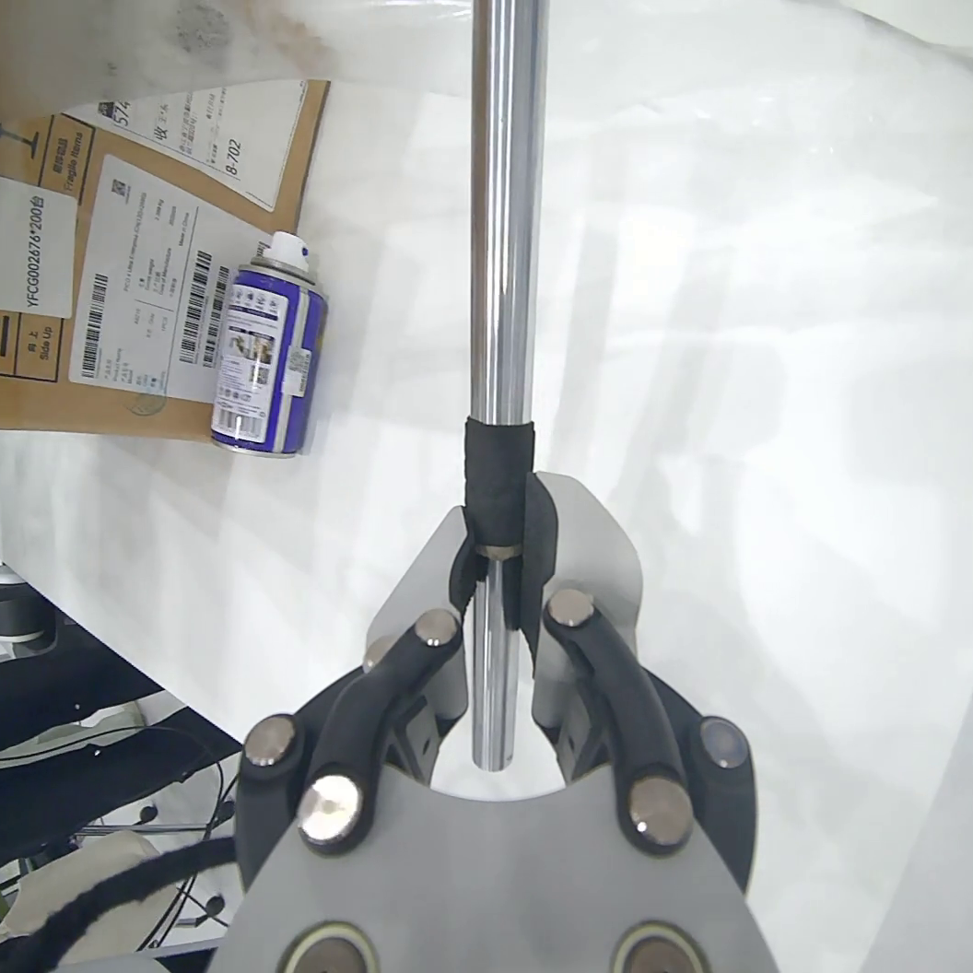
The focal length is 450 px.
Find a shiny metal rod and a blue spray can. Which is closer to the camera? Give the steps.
Shiny metal rod: at (504, 211), depth ≈ 8.8 cm
Blue spray can: at (270, 360), depth ≈ 23.5 cm
Compare the depths: 8.8 < 23.5
Answer: shiny metal rod
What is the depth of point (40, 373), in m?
0.19
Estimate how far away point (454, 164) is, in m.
0.21
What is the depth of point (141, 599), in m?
0.37
